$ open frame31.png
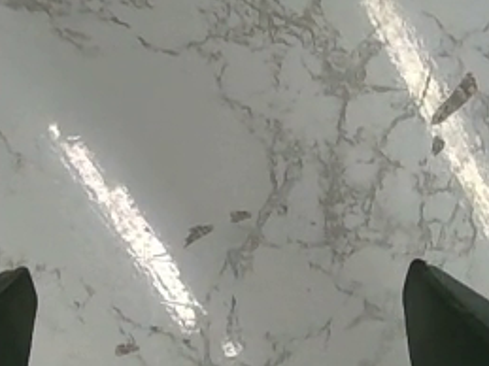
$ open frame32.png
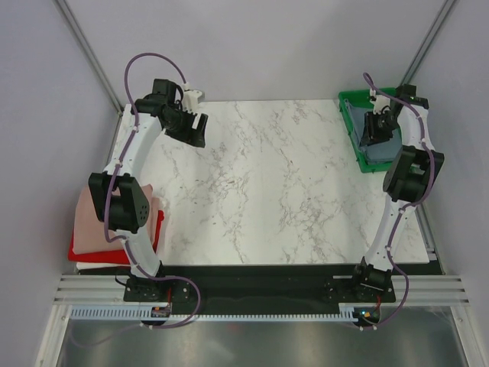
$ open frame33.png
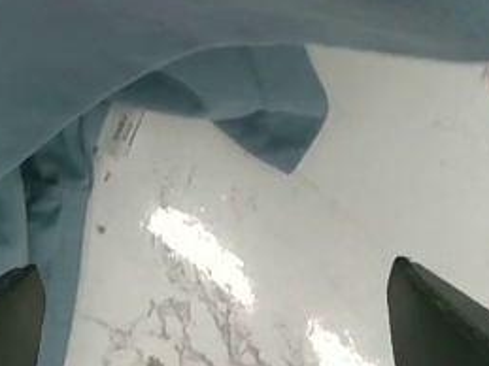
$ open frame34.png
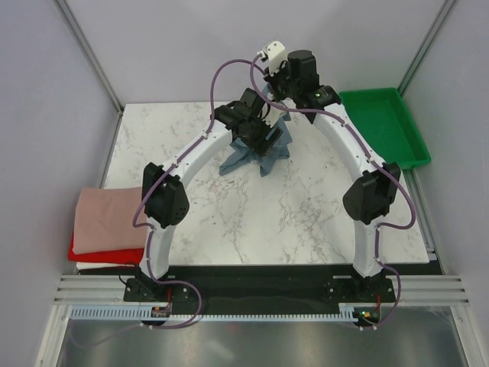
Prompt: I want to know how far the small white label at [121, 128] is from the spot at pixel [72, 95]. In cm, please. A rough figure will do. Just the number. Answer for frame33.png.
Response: 10

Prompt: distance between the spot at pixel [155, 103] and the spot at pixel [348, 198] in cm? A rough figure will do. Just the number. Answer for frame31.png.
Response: 9

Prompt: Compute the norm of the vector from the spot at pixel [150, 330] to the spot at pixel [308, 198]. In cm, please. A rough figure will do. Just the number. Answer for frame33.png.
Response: 9

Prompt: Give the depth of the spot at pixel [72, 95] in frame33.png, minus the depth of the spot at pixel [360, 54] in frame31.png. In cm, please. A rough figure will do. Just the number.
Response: -12

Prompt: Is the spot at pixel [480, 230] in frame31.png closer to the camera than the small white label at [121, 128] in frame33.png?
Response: No.

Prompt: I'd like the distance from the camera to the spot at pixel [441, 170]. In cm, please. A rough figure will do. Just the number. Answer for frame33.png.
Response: 30

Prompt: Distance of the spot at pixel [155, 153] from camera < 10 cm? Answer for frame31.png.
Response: No.

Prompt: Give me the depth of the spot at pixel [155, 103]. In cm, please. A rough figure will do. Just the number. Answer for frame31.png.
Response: 31

